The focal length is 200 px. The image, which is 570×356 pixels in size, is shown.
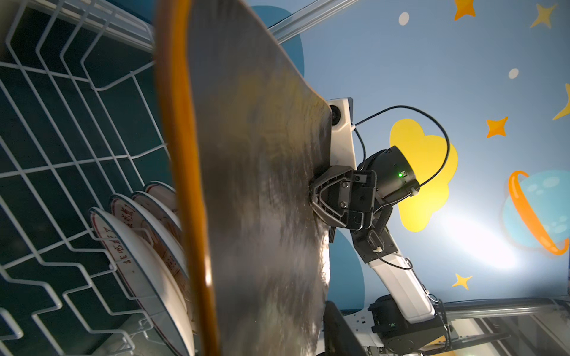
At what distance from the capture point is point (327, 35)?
0.571 m

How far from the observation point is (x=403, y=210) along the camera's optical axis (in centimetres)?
67.1

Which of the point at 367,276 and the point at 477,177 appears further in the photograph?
the point at 367,276

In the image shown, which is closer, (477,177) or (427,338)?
(427,338)

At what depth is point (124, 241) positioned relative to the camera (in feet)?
0.574

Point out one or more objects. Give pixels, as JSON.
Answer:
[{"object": "plate", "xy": [262, 184]}]

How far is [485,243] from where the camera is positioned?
64.3 centimetres

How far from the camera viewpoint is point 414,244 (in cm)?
69.6

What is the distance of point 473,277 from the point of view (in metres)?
0.683

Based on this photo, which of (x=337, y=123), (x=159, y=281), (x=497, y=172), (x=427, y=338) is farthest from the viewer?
(x=497, y=172)

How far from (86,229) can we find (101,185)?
0.198 ft

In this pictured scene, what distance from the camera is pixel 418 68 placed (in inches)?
21.66

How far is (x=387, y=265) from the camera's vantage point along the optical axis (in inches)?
13.07

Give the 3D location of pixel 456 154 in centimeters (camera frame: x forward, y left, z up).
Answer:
(59.0, -52.1, 12.3)

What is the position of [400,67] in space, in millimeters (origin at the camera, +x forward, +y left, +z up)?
(558, -336, 341)

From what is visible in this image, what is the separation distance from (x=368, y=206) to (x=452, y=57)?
0.589 meters

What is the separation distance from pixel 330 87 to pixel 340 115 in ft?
1.513

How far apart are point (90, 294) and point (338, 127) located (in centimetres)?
36.5
